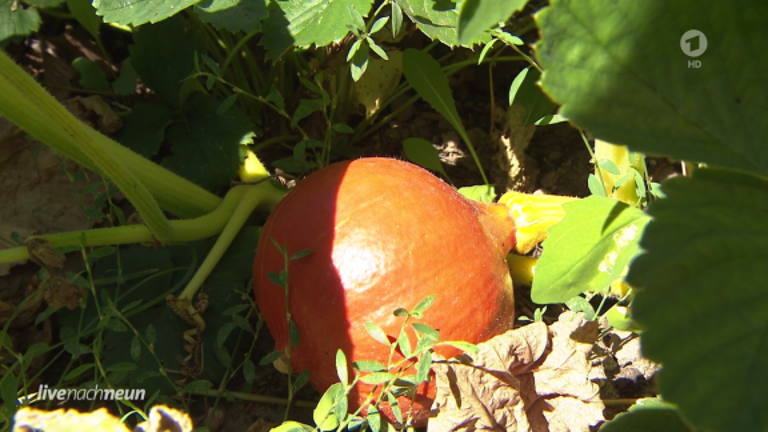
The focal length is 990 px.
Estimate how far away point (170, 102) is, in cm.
76.2
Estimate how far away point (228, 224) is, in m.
0.703
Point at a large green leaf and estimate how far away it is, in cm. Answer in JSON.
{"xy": [587, 248], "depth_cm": 58.9}
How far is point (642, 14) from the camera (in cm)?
50.8
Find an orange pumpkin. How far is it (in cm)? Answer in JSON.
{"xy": [382, 267], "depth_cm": 60.0}
